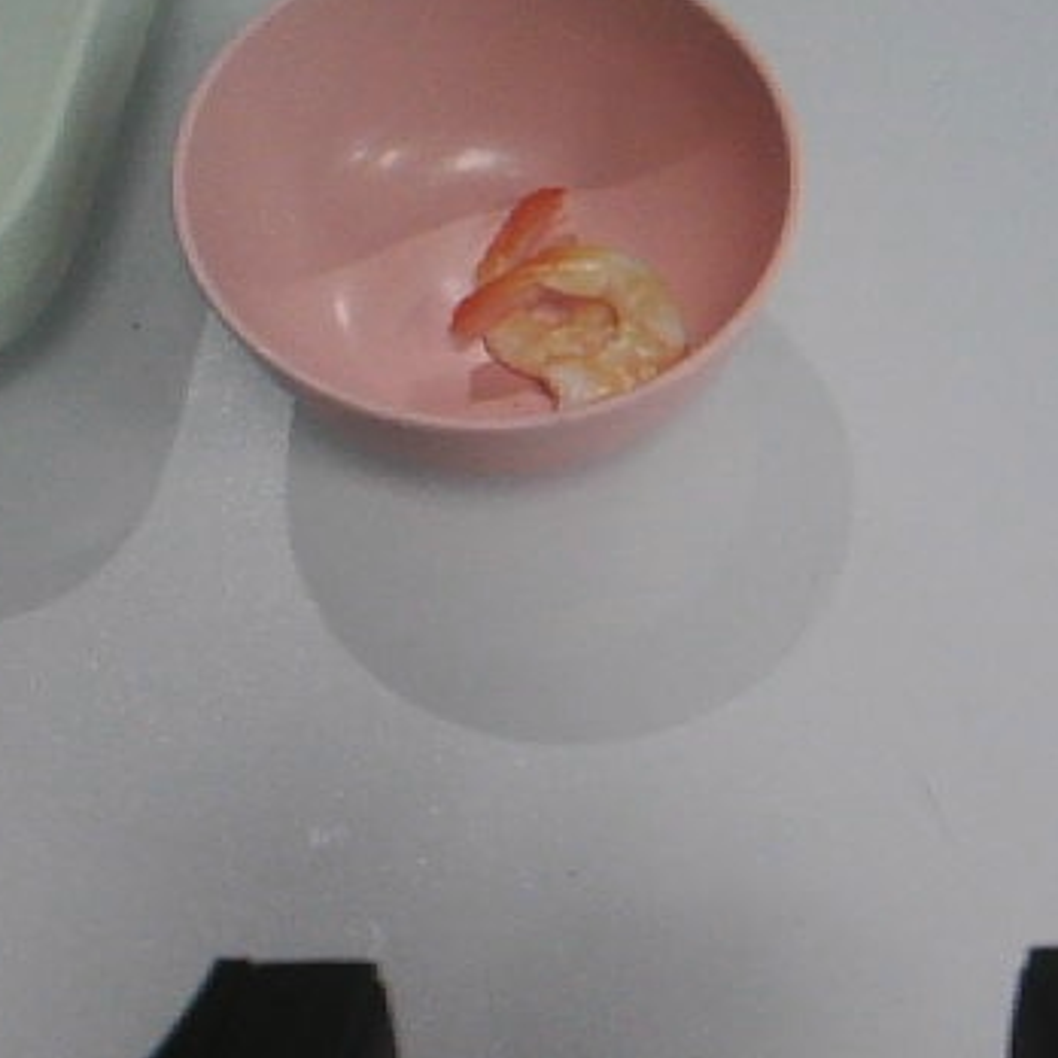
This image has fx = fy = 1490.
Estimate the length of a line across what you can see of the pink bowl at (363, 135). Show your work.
True size ≈ 12.8 cm
Opposite edges: (177, 217), (791, 217)
Size in the image = 791 − 177 = 614 px
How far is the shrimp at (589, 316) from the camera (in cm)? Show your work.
True size ≈ 4.2 cm
Opposite edges: (504, 364), (659, 278)
Size in the image = √((659 − 504)² + (364 − 278)²) = 177 px
Depth = focal length × true size ÷ size in the image = 1490 × 4.2 ÷ 177 = 35.4 cm
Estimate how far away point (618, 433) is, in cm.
31.6
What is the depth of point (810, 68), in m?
0.413
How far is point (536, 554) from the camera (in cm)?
35.3
